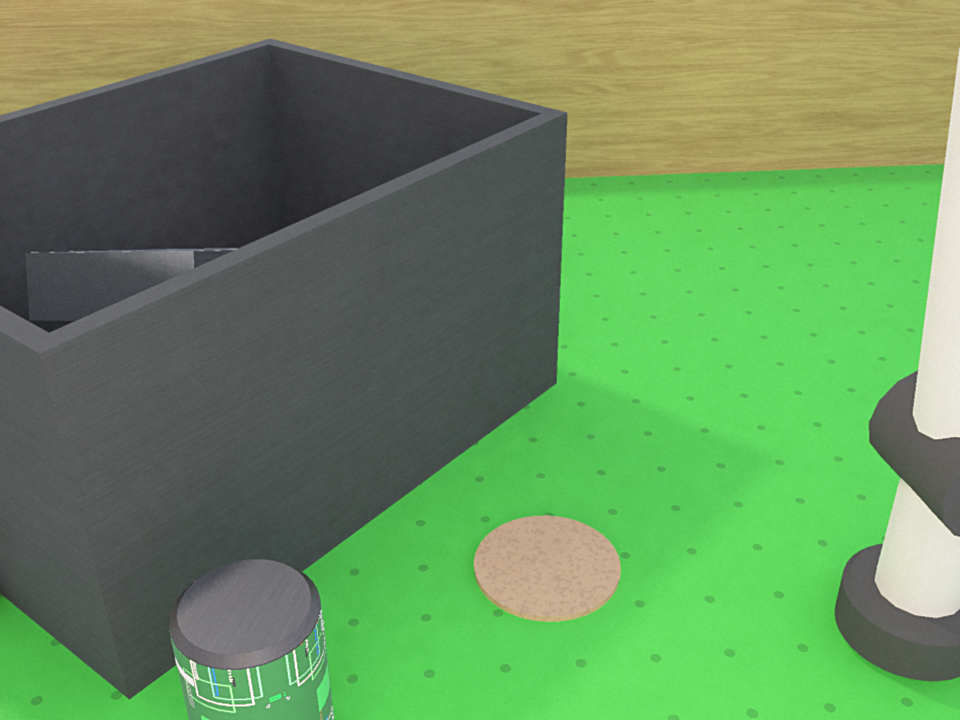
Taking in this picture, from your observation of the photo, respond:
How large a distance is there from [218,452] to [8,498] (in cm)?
11.3

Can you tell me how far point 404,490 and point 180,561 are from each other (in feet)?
0.609

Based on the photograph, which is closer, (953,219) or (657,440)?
(953,219)

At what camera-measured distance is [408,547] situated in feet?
2.241

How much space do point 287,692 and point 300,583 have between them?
0.155 ft

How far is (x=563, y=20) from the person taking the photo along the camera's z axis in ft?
3.643

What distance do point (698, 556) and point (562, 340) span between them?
0.901 feet

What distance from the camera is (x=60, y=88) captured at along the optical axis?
110.3cm

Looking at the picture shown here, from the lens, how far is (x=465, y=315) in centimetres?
71.2

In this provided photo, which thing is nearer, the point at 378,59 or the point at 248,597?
the point at 248,597

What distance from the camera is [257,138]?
89.7 cm

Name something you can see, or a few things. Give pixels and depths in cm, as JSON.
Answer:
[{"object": "coaster", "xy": [547, 568], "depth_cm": 66.0}]

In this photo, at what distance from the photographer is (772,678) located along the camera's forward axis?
0.591 metres

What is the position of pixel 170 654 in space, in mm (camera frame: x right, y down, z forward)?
(-172, 163, 594)

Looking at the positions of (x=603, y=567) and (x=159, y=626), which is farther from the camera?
(x=603, y=567)

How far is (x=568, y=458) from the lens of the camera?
762mm

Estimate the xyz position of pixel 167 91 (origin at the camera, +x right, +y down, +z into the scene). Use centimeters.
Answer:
(-23.7, -20.4, 81.2)

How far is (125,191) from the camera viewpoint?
81.2 centimetres
